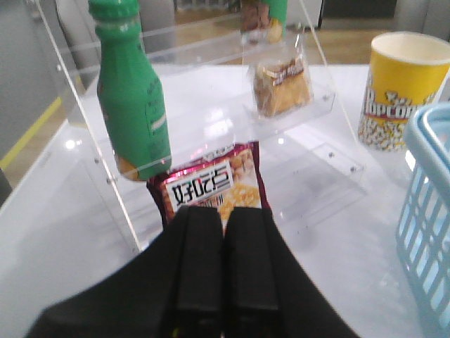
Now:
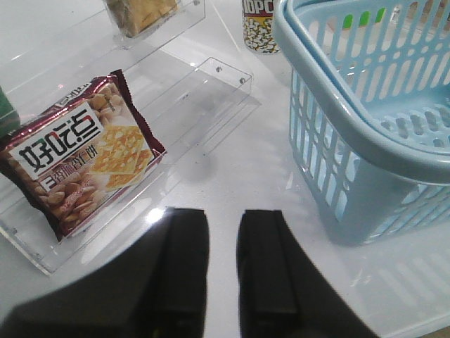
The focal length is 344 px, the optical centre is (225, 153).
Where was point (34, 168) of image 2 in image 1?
[177, 202]
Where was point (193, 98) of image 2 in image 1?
[302, 175]
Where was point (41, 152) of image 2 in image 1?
[186, 191]
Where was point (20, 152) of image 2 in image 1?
[173, 188]
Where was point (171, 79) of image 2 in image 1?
[285, 155]
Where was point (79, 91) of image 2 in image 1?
[223, 151]
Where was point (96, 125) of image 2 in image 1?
[229, 180]
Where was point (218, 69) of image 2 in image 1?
[330, 155]
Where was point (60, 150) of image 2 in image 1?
[199, 193]
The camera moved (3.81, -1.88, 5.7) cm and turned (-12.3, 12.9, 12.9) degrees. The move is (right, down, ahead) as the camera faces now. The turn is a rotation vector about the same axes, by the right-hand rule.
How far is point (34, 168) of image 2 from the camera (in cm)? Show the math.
Match in image 1: (177, 202)
Lens distortion: small
With the camera's turn undone = (177, 202) rotated by (12.3, -12.9, -12.9) degrees = (100, 148)
Parallax in x = 100 - 34 = 66 px
Pixels from centre = 100 - 225 = -125 px
Depth = (focal length · move right - pixels from centre · move ahead) / parallax = (344 · 3.81 - (-125) · 5.7) / 66 = (1310.64 - (-712.5)) / 66 = 2023.14 / 66 = 30.7 cm
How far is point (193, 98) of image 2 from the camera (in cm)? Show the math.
Match in image 1: (302, 175)
Lens distortion: small
With the camera's turn undone = (302, 175) rotated by (12.3, -12.9, -12.9) degrees = (219, 92)
Parallax in x = 219 - 193 = 26 px
Pixels from centre = 219 - 225 = -6 px
Depth = (focal length · move right - pixels from centre · move ahead) / parallax = (344 · 3.81 - (-6) · 5.7) / 26 = (1310.64 - (-34.2)) / 26 = 1344.84 / 26 = 51.7 cm
